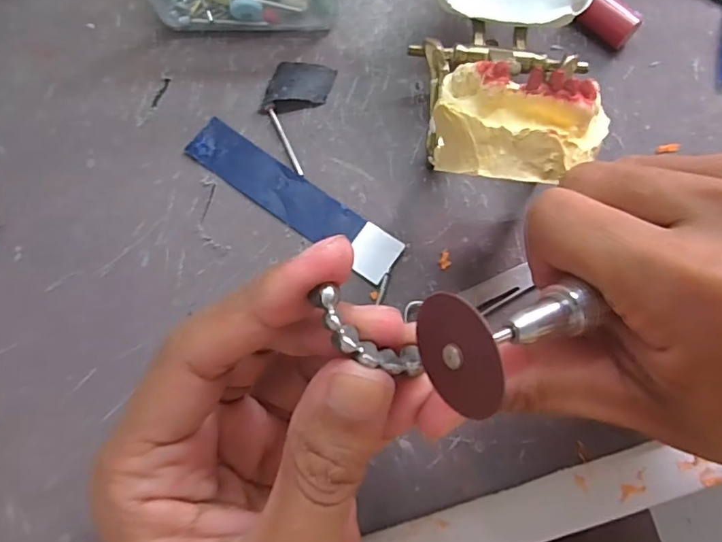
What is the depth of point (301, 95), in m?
0.233
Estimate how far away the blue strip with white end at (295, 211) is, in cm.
22.2
